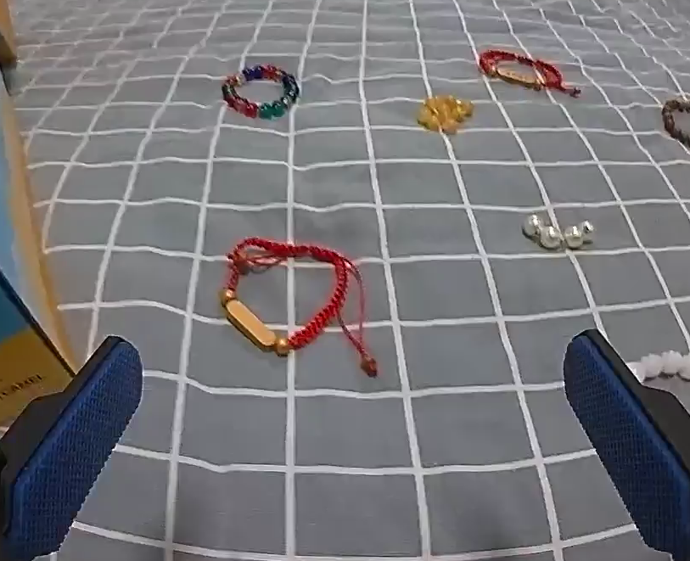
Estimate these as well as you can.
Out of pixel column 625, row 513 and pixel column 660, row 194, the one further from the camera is pixel column 660, row 194.
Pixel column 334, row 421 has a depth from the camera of 212 millimeters.
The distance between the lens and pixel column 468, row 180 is 298 millimeters.
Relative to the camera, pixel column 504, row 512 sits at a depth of 182 millimeters.
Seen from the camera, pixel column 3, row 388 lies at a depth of 187 millimeters.
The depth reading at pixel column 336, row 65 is 395 millimeters.
